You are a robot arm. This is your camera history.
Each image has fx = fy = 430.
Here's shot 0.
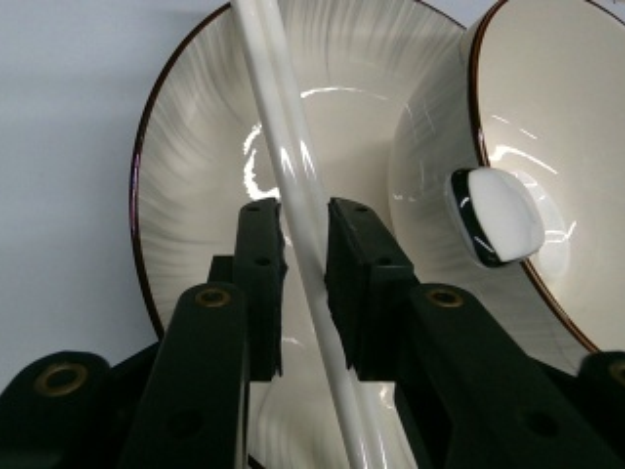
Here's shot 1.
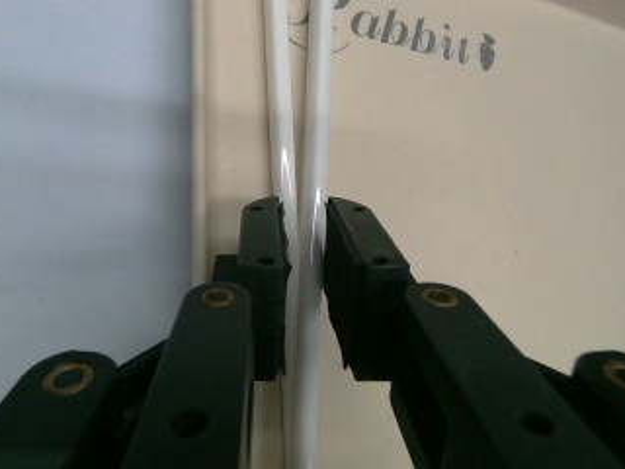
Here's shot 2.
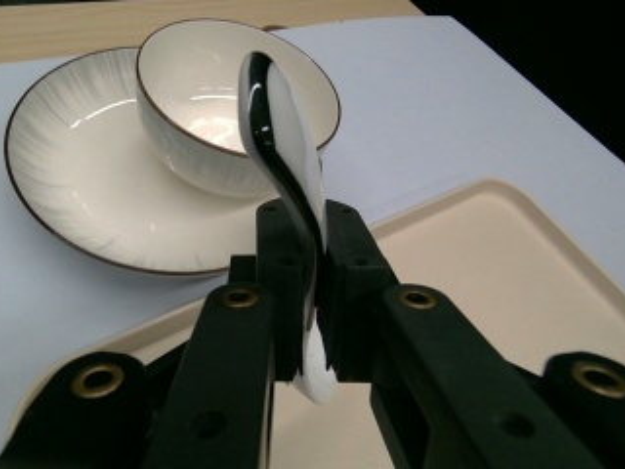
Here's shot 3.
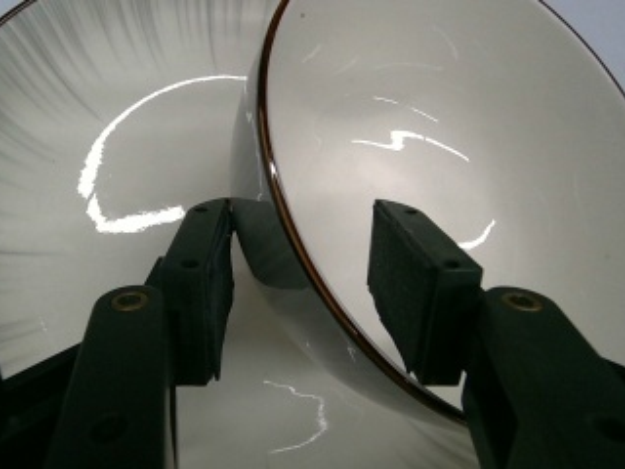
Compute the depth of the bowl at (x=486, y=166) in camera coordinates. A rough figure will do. 5 inches.
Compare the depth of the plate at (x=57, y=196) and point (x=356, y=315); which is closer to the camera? The plate at (x=57, y=196).
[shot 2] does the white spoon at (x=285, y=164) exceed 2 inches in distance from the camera Yes.
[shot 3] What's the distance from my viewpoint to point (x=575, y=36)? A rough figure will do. 5 inches.
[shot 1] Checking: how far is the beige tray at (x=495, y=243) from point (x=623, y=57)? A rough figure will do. 6 inches.
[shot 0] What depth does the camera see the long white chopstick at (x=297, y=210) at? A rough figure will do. 4 inches.
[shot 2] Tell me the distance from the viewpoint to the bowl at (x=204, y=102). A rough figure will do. 11 inches.
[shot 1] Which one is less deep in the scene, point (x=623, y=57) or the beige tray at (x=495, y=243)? The beige tray at (x=495, y=243).
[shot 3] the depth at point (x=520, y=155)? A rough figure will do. 5 inches.
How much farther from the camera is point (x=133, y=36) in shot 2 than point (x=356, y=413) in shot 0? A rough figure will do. 10 inches.
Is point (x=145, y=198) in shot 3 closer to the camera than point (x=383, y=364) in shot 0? No.
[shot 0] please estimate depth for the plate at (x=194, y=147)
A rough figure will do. 5 inches.
